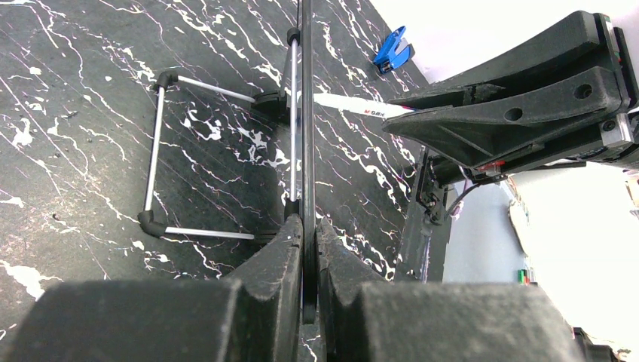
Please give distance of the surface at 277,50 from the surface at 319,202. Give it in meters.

0.212 m

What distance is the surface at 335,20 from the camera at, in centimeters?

56.2 cm

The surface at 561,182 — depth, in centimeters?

92.4 cm

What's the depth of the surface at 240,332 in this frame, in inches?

1.4 in

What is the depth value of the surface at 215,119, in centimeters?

34.0 cm

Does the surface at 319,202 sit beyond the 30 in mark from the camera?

nope

